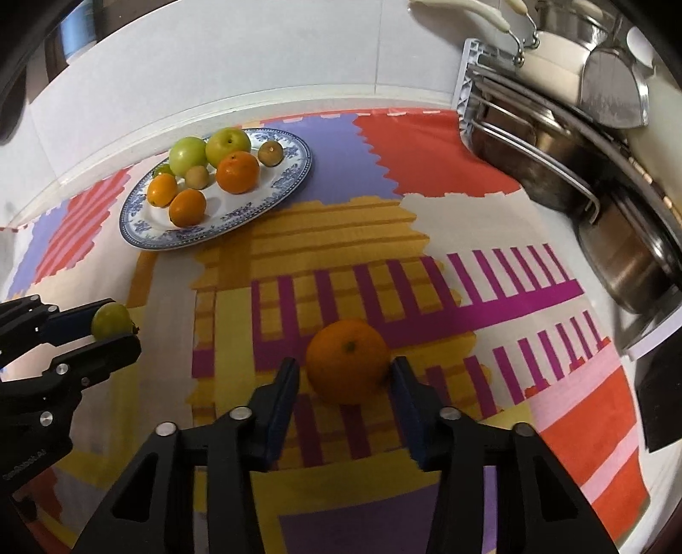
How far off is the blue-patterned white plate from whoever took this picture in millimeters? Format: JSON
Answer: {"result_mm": 213}
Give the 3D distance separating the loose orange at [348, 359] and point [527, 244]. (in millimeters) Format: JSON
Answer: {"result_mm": 209}
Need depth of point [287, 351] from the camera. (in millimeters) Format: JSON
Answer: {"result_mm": 144}
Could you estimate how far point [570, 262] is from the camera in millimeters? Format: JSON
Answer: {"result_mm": 194}
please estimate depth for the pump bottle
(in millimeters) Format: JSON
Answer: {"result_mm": null}
